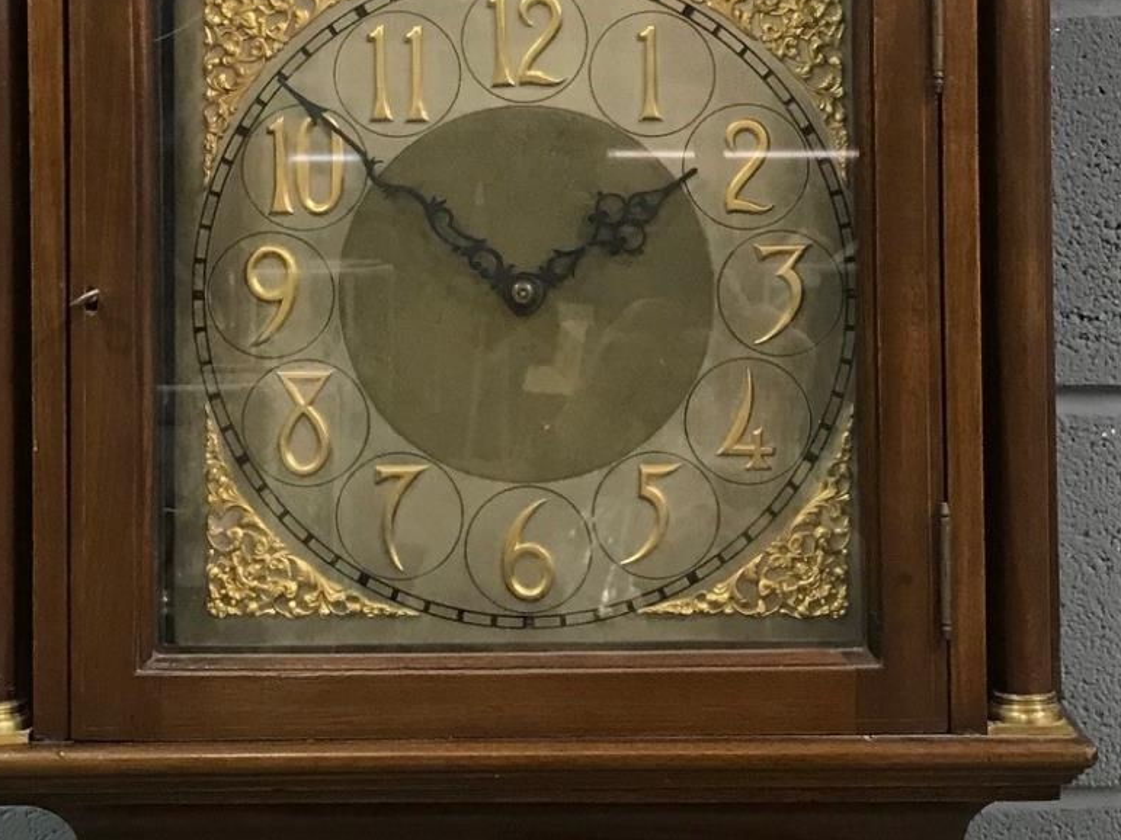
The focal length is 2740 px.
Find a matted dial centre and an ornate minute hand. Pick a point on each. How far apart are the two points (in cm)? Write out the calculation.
Matted dial centre: pixel (545, 343), depth ≈ 133.7 cm
Ornate minute hand: pixel (429, 208), depth ≈ 134.1 cm
Gap across the image ≈ 8.7 cm
Depth gap = 134.1 - 133.7 = 0.4 cm
Distance = sqrt(gap across the image^2 + depth gap^2) = sqrt(8.7^2 + 0.4^2) = 8.7 cm
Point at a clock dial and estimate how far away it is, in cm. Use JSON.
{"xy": [506, 192], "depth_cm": 133.9}
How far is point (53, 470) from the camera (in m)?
1.307
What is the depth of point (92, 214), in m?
1.311
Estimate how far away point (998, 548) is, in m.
1.310
